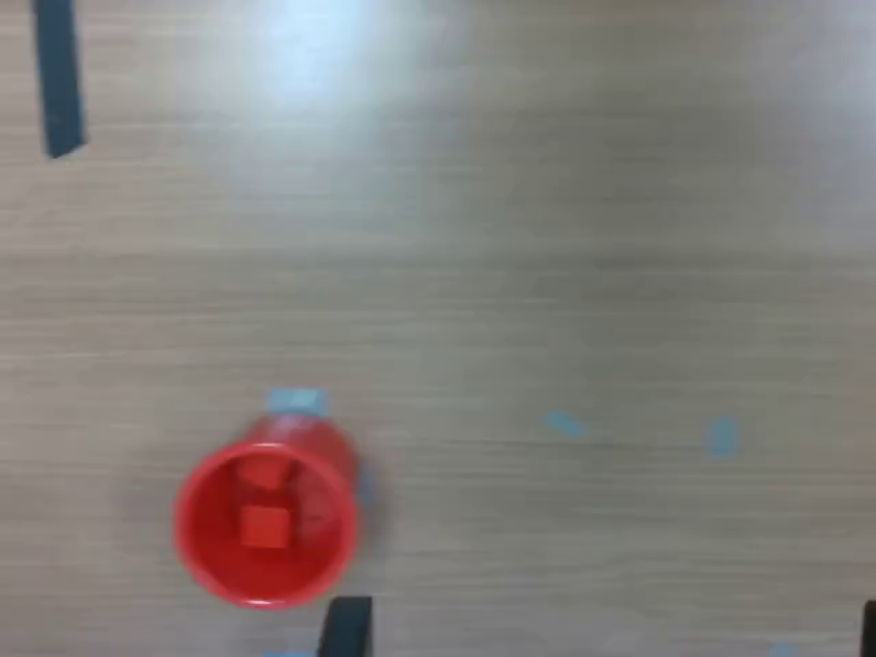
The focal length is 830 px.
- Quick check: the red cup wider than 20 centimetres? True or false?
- False.
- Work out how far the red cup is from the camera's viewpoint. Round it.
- Approx. 49 centimetres.
